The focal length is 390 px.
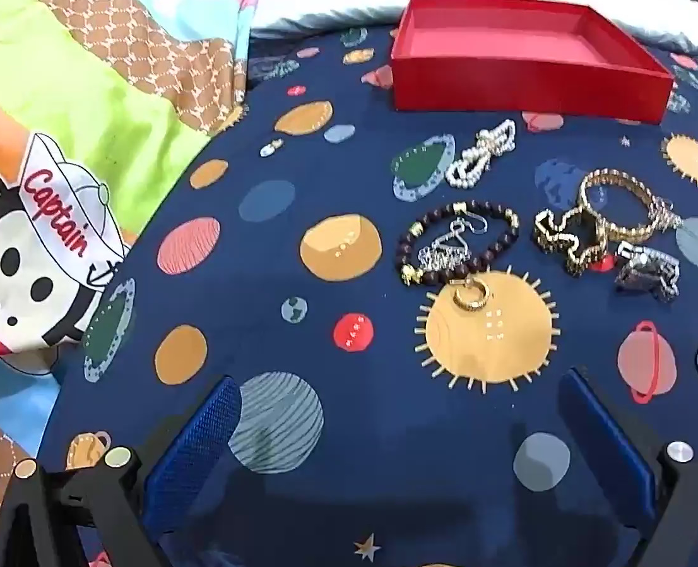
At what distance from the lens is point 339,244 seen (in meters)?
0.221

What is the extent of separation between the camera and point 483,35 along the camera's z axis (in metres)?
0.382

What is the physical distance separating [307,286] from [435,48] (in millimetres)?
330

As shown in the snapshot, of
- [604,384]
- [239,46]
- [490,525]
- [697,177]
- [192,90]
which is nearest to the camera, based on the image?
[490,525]

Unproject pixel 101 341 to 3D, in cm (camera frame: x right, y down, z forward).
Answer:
(-16.1, 3.9, 21.3)

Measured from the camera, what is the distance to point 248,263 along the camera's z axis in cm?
22.7

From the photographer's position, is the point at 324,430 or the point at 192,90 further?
the point at 192,90

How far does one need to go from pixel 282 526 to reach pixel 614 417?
13.1 centimetres

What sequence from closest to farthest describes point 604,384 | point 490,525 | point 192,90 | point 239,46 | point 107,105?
point 490,525, point 604,384, point 107,105, point 192,90, point 239,46

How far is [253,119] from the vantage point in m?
0.340

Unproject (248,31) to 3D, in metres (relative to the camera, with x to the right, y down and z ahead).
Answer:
(-0.154, -0.350, 0.454)

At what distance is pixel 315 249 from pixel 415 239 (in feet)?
0.188

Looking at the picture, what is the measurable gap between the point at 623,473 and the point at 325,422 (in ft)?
0.403

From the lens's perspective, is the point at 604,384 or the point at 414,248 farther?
the point at 414,248

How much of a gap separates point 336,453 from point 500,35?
1.564 ft

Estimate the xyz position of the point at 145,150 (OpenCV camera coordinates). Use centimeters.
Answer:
(-20.8, -12.8, 33.6)

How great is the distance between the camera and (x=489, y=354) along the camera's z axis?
16.6 centimetres

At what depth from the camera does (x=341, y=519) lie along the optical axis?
0.446ft

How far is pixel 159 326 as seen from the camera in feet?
0.691

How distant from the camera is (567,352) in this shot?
0.517 ft

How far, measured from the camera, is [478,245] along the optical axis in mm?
204

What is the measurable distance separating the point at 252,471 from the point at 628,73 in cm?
36.0

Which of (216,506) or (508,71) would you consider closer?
(216,506)
